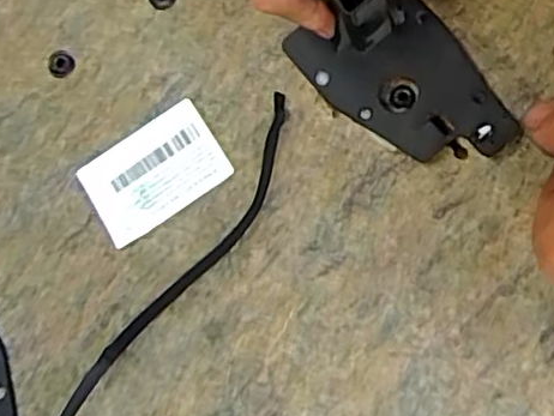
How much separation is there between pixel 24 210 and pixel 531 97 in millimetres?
261

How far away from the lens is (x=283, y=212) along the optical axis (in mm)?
343

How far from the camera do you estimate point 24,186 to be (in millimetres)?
376

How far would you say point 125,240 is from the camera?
0.359 metres

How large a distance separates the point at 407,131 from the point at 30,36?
0.207 meters

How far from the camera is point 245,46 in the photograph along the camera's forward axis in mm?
368

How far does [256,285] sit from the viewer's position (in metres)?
0.336

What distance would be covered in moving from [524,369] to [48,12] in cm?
29.8

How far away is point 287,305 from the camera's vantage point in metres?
0.329

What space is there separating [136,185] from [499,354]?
194 millimetres

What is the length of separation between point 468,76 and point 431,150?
0.040 meters

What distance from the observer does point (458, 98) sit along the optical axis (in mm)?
323

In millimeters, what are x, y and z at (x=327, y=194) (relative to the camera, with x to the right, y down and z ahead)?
(25, -7, 339)

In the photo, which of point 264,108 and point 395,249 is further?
point 264,108

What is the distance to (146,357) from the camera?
341 mm

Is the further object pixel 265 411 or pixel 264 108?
pixel 264 108

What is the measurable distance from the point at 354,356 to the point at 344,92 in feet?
0.407

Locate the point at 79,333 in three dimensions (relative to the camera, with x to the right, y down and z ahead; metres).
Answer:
(-0.092, 0.059, 0.354)

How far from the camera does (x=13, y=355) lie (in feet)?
1.179

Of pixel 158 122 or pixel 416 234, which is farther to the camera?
pixel 158 122

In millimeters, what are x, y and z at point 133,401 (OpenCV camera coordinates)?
(-63, 86, 338)
